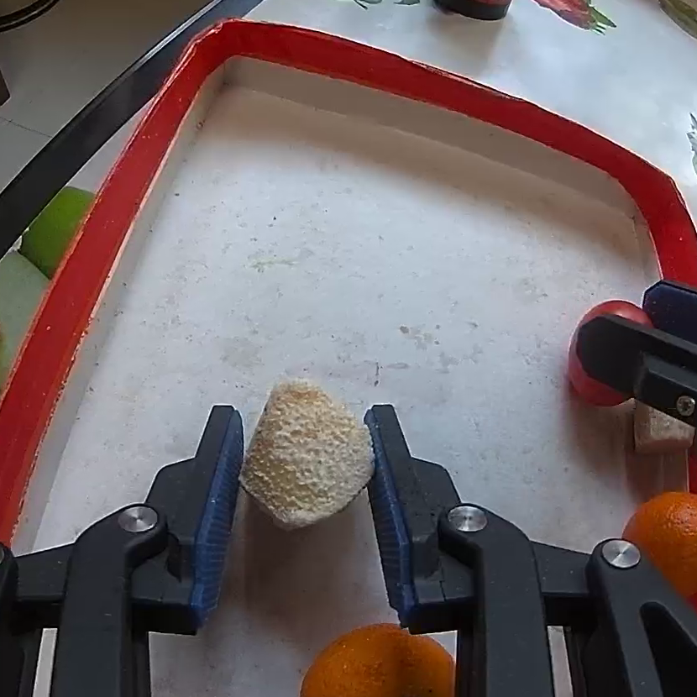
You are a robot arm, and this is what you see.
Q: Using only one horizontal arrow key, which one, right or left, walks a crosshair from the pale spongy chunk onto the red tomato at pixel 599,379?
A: right
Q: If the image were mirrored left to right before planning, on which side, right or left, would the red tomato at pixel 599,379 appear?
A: left
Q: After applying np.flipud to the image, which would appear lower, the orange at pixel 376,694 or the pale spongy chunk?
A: the pale spongy chunk
